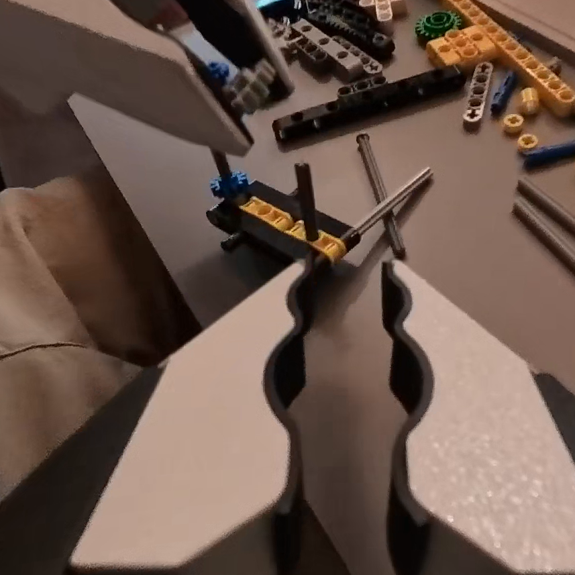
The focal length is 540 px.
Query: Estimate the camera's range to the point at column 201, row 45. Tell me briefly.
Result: Depth: 276 mm.
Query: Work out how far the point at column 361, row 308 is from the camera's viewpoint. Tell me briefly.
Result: That's 184 mm.
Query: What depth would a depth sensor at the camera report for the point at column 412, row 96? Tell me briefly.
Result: Maybe 235 mm.
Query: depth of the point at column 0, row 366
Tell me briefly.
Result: Looks like 246 mm.
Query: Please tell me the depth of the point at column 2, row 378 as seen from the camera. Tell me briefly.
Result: 241 mm from the camera.
